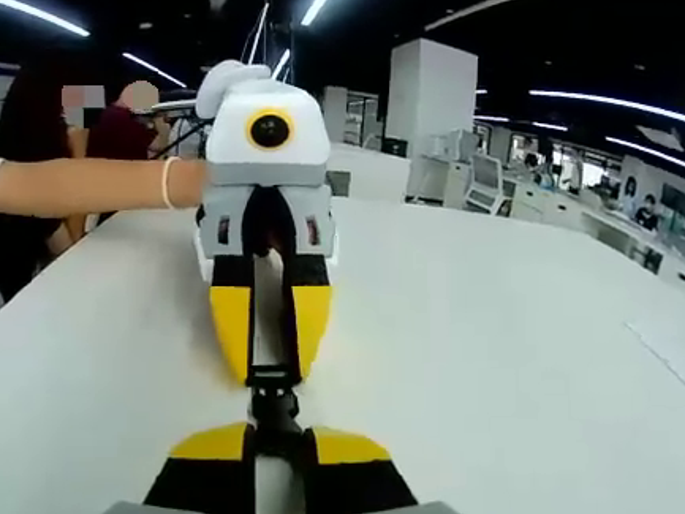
Give me the range from the camera to the buckle seen at (x=271, y=410). Give it in mm.
133
how much further is the surface at (x=518, y=139) than the surface at (x=315, y=226) from the cam
Give it in mm.
4828
how about the surface at (x=391, y=290), is it farther than 100 mm from the camera
(Y/N)
Y.
the surface at (x=331, y=340) further than 500 mm from cam
(Y/N)
N.
Give me the range from the camera to the surface at (x=257, y=388). Give it in mm.
151
